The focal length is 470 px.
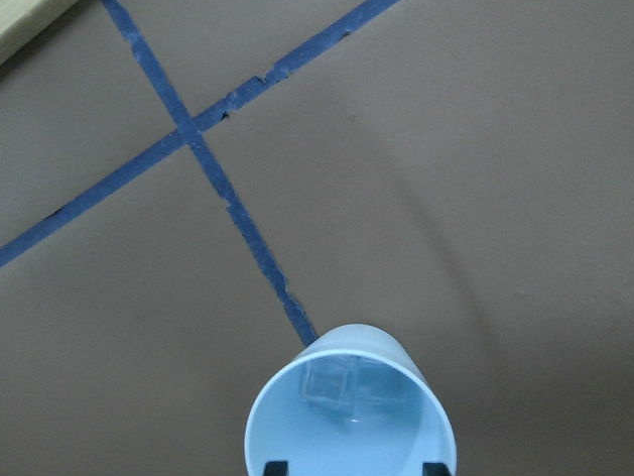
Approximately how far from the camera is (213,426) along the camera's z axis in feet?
0.865

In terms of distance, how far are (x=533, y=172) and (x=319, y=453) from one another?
0.169 metres

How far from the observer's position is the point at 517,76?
228 millimetres

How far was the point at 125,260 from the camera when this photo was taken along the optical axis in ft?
0.869

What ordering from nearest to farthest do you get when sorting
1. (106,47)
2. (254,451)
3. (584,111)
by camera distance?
(254,451), (584,111), (106,47)

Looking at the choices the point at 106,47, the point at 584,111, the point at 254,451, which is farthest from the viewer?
the point at 106,47

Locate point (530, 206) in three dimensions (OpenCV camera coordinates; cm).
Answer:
(10.6, -1.6, 23.1)

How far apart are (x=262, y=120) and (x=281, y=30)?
47 millimetres

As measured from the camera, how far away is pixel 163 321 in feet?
0.866

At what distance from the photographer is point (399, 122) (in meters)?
0.237

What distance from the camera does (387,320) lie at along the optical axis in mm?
245

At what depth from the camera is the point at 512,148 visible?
230mm

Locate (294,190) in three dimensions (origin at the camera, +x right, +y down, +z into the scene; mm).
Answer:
(-12, -26, 248)

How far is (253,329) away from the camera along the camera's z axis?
0.256m

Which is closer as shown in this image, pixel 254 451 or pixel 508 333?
pixel 254 451

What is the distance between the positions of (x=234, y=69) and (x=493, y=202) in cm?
15.1

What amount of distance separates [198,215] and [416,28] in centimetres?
15.0

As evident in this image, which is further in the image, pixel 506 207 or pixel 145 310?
pixel 145 310

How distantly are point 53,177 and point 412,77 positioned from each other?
0.208 metres

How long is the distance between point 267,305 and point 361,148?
0.320 feet

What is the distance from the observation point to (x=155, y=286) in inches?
10.36

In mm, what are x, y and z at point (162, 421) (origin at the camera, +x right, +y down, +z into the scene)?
(-89, 105, 268)

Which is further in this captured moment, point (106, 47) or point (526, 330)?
point (106, 47)
